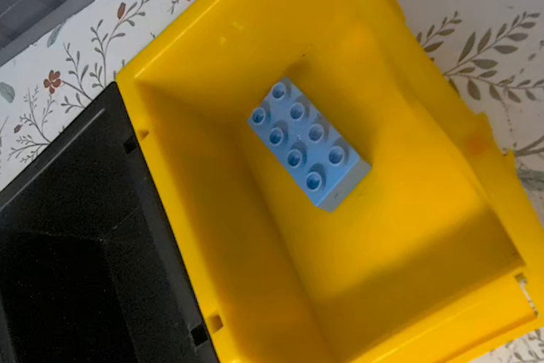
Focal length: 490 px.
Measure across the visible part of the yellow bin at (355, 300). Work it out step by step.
Real span ≈ 12.0 cm
Edge pixels: (177, 241), (455, 93)
Span in the image = √((455 - 177)² + (241 - 93)²) = 315 px
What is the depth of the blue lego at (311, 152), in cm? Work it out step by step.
Real span ≈ 6.6 cm
Edge pixels: (263, 101), (350, 192)
Span in the image = √((350 - 263)² + (192 - 101)²) = 126 px
Distance = focal length · real span / span in the image = 490 · 6.6 / 126 = 25.7 cm
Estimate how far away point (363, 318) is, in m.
0.243
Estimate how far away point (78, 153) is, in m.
0.251
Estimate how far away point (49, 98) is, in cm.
37.8
